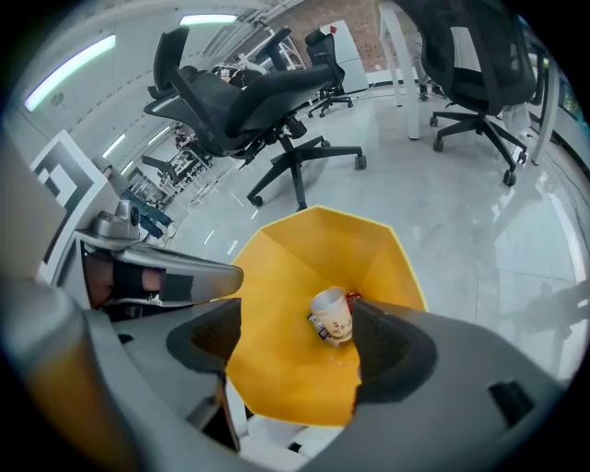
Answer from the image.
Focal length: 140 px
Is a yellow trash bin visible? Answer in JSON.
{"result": true}
